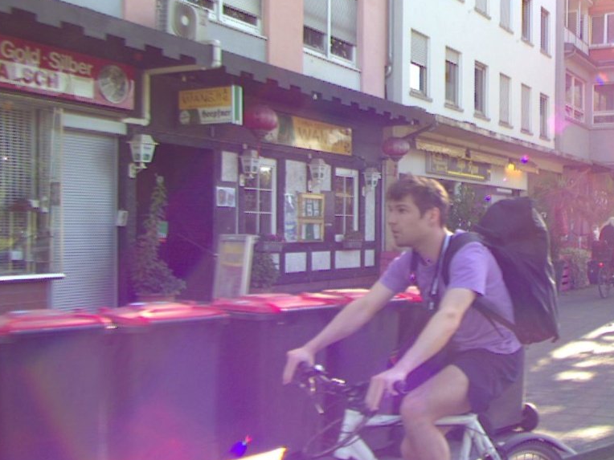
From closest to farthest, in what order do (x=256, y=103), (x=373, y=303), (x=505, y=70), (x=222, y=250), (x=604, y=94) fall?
(x=373, y=303), (x=222, y=250), (x=256, y=103), (x=505, y=70), (x=604, y=94)

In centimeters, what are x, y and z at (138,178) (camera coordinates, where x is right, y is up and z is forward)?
(-263, 79, 1347)

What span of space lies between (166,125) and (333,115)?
468cm

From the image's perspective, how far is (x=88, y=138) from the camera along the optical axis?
11.6m

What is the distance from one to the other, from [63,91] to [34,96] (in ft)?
1.30

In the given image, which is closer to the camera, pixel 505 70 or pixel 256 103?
pixel 256 103

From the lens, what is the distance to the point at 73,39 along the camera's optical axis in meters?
10.6

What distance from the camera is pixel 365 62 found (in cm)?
1730

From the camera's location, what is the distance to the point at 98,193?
1172 cm

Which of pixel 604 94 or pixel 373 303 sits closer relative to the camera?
pixel 373 303

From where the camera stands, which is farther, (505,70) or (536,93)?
(536,93)

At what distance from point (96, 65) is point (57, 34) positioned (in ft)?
3.20

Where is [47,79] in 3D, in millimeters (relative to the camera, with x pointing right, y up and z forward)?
(-3190, 1832, 10716)

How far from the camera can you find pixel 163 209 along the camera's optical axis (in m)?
13.9

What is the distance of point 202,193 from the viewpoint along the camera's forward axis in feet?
44.5

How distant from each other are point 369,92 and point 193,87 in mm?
5889

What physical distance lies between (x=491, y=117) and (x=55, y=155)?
1512cm

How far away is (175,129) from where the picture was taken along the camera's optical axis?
1269cm

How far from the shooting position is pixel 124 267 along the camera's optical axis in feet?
39.2

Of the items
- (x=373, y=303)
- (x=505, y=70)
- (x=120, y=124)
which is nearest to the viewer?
(x=373, y=303)

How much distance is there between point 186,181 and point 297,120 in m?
2.65

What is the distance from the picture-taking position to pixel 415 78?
20208 millimetres

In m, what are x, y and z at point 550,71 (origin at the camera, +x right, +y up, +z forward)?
(8.72, 5.52, 27.74)
